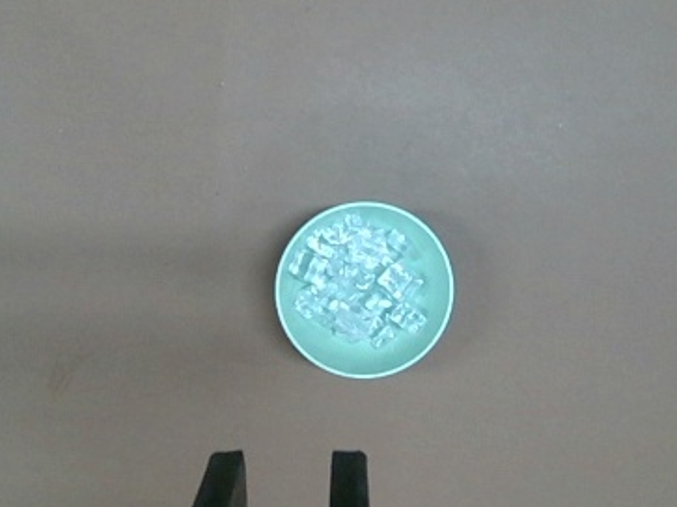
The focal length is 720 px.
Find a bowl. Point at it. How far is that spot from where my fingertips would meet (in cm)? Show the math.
Where the fingertips would meet: at (286, 491), depth ~ 16.4 cm
Bowl: at (353, 360), depth ~ 57.5 cm
Ahead = object depth - fingertip depth = 57.5 - 16.4 = 41.1 cm
Right of the fingertips ~ 2.6 cm
Down from the fingertips ~ 4.5 cm
Total distance = sqrt(ahead**2 + right**2 + down**2) = sqrt(41.1**2 + 2.6**2 + 4.5**2) = 41.4 cm
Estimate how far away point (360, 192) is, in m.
0.589
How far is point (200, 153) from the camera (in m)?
0.583
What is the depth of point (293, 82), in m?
0.580
